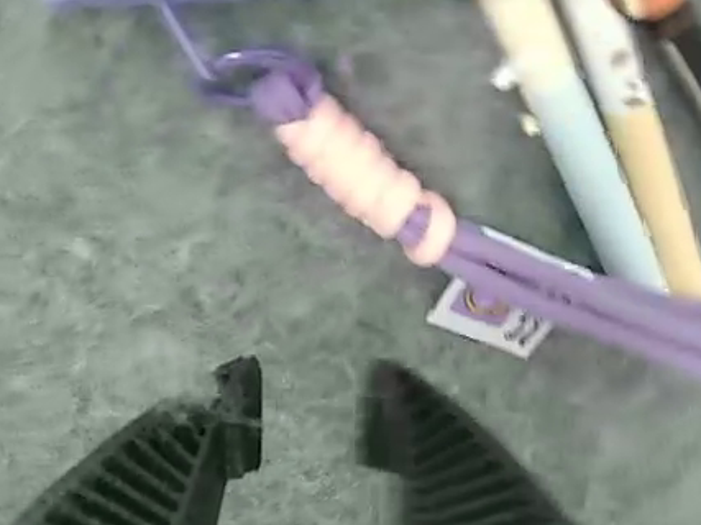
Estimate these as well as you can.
- Is it pixel (155, 509) or pixel (660, 488) that's closer to the camera?
A) pixel (660, 488)
B) pixel (155, 509)
- B
